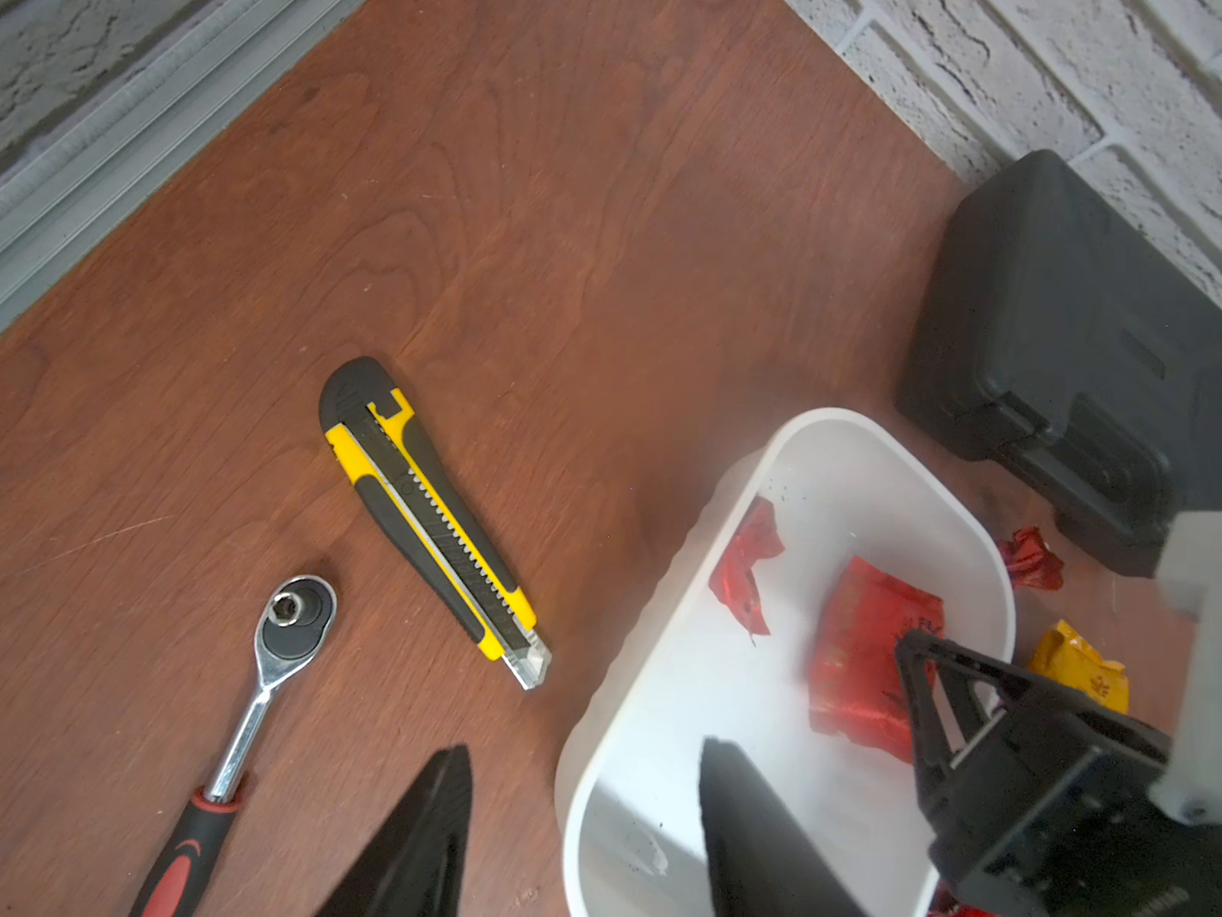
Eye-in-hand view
Q: How long is the yellow utility knife at (379, 441) please?
A: ~16.6 centimetres
Q: How wide does the yellow utility knife at (379, 441) measure?
A: ~3.4 centimetres
Q: Compare the yellow utility knife at (379, 441) with the ratchet wrench at (298, 616): which one is closer to the camera?
A: the ratchet wrench
